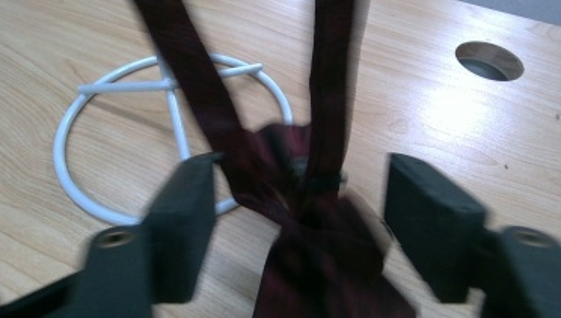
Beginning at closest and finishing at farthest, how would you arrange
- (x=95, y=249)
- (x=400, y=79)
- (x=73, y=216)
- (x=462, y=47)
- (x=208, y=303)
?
(x=95, y=249), (x=208, y=303), (x=73, y=216), (x=400, y=79), (x=462, y=47)

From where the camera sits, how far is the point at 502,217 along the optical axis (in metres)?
0.168

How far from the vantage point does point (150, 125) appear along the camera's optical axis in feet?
0.638

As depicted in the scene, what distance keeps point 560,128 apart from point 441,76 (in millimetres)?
79

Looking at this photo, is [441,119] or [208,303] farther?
[441,119]

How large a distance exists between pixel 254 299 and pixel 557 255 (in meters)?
0.109

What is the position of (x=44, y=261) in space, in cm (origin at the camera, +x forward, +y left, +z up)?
(14.5, 10.6, -4.6)

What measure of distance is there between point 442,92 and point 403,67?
34 millimetres

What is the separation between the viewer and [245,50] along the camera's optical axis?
0.243 m

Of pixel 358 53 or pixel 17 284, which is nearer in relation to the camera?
pixel 17 284

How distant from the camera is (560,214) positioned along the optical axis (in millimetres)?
171

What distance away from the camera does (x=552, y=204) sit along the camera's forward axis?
0.174 m

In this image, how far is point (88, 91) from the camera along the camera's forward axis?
0.654ft

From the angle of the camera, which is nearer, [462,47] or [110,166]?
[110,166]

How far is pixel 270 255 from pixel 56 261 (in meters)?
0.097

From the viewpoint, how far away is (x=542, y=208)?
0.565 feet

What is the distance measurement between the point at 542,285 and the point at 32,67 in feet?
0.941

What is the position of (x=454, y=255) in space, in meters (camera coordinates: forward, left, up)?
(0.071, -0.037, -0.021)

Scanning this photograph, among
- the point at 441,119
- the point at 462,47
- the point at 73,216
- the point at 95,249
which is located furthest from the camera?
the point at 462,47

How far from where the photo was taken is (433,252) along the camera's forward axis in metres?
0.076

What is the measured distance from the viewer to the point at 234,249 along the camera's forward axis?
0.499 feet

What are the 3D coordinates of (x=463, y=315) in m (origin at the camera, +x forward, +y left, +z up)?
(0.139, -0.078, -0.067)

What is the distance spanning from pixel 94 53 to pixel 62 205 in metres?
0.127
